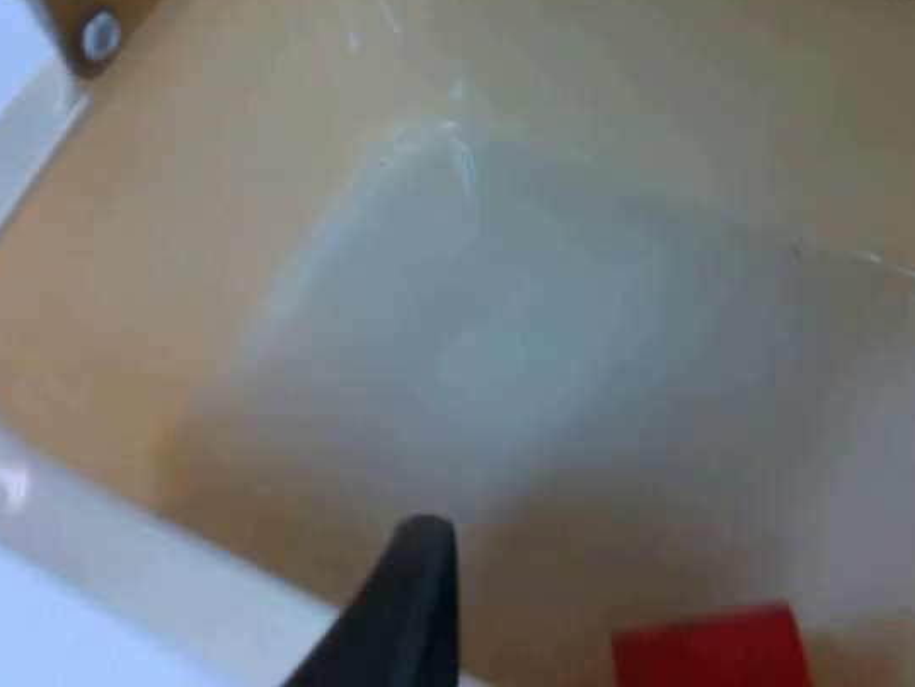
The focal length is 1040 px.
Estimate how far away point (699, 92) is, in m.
0.375
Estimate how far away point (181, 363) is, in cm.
37.6
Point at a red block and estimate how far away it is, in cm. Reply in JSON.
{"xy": [711, 650], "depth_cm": 31.6}
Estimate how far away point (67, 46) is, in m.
0.272
